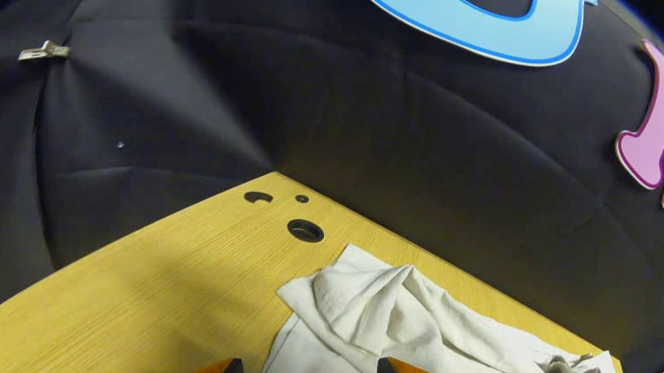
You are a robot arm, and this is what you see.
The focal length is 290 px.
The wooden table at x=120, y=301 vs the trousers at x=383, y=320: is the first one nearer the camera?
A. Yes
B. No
A
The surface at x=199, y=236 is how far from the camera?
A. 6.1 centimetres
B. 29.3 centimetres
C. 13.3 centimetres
B
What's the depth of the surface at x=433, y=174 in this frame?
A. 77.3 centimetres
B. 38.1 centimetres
B
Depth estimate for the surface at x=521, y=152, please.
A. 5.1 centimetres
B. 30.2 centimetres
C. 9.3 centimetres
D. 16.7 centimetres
B
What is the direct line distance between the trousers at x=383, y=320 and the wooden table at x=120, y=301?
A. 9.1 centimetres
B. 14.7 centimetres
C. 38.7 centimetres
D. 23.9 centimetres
D
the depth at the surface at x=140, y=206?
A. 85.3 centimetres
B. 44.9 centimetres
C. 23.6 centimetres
B
